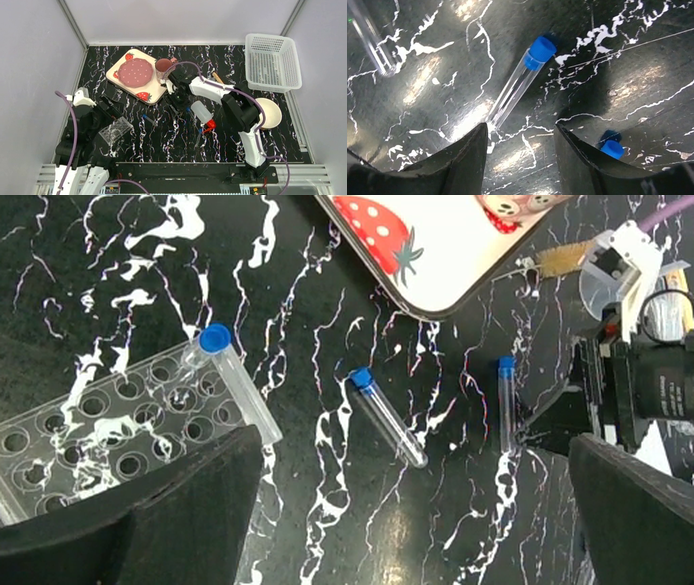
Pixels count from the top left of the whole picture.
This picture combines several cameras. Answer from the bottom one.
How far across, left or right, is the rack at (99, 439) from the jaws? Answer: Left: 7.1 inches.
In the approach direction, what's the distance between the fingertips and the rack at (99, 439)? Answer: Roughly 3.0 inches.
